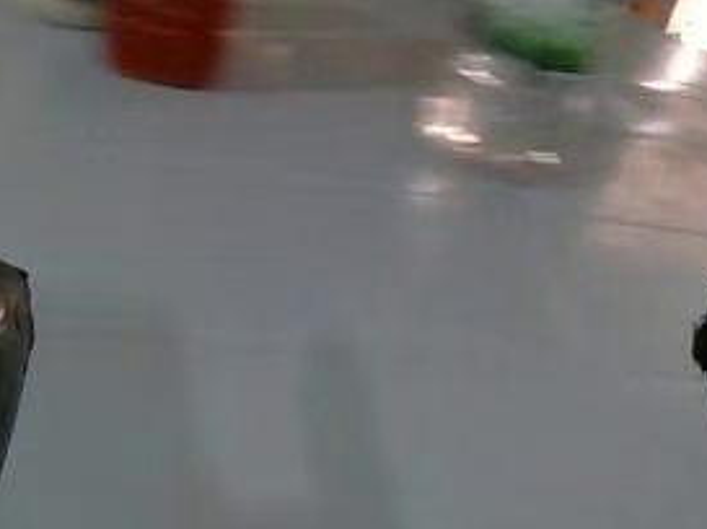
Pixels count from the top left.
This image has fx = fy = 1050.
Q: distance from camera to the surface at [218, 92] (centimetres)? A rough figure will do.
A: 43cm.
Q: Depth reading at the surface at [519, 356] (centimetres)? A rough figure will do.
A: 29cm.
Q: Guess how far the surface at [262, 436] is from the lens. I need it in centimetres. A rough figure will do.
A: 23cm.
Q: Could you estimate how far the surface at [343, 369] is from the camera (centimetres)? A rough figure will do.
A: 26cm.
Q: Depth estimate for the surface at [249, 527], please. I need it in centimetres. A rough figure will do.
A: 21cm.
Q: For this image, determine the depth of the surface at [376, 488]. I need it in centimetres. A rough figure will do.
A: 23cm.
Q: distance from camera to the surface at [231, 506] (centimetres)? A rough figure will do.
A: 21cm.
